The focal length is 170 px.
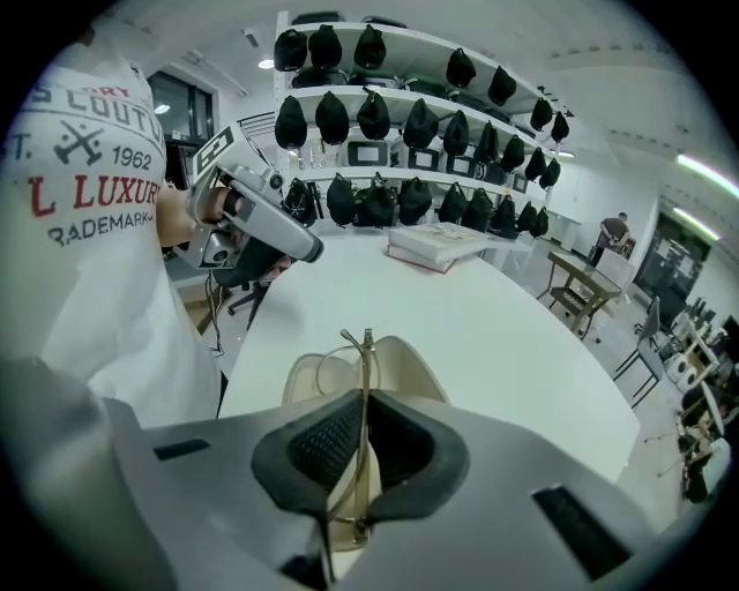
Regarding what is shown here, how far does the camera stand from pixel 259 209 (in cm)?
13.2

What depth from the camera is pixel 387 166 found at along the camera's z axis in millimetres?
877

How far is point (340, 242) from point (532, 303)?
1.884ft

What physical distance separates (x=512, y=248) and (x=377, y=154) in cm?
128.4

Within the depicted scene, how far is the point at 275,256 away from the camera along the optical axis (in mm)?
174

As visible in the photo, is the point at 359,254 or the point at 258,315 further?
the point at 359,254

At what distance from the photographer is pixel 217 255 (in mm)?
166

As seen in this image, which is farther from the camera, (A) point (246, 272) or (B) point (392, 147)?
(B) point (392, 147)

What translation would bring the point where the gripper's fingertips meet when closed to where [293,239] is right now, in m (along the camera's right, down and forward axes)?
(-0.062, -0.108, 0.039)

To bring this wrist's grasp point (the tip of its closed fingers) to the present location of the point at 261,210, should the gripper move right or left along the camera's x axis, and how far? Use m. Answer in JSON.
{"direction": "left", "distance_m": 0.091}

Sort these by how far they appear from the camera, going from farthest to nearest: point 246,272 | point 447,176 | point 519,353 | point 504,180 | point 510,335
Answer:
point 504,180 → point 447,176 → point 510,335 → point 519,353 → point 246,272

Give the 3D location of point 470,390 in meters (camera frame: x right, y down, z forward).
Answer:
(0.123, 0.111, 0.182)

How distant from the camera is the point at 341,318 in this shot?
0.280m

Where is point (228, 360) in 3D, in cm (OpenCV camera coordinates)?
(-103.8, 44.1, 102.8)

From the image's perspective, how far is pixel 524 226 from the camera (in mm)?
1008

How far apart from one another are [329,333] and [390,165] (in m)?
1.078

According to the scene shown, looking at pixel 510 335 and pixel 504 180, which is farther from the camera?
pixel 504 180

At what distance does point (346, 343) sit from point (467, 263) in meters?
0.399

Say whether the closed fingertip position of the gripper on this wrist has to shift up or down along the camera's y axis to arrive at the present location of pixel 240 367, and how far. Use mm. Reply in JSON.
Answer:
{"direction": "down", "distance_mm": 38}

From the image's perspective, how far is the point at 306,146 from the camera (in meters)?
0.649

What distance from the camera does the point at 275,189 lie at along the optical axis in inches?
7.48

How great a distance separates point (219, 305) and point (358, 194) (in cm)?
159.6

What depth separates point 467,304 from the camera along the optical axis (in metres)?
0.309

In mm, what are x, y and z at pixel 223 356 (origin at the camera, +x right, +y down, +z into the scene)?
(-1103, 419, 1049)

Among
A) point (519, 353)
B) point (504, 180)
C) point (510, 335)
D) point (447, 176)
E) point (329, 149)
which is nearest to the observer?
point (519, 353)

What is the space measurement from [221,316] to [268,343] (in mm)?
1656

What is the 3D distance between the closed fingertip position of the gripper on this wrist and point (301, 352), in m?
0.148
